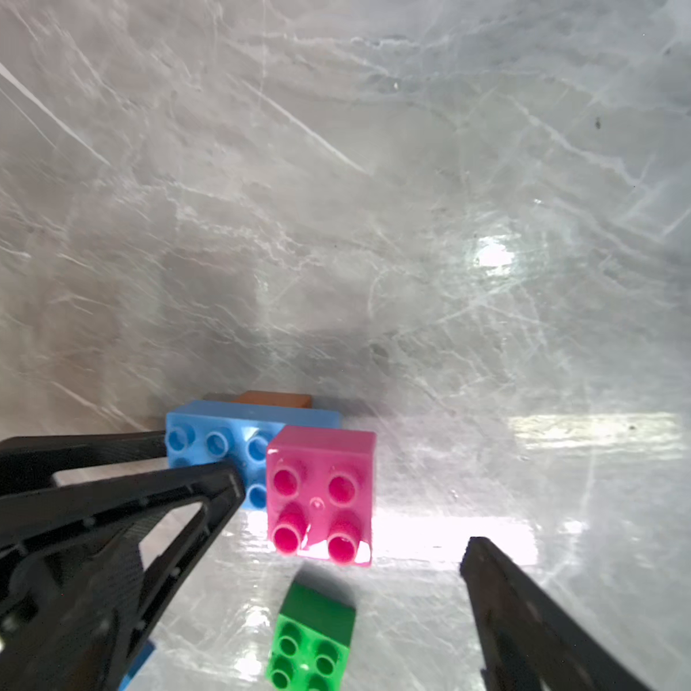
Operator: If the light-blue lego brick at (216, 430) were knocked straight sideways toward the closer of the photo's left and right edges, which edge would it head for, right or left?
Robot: Left.
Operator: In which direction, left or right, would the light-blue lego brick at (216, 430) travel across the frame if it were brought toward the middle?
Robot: Right.
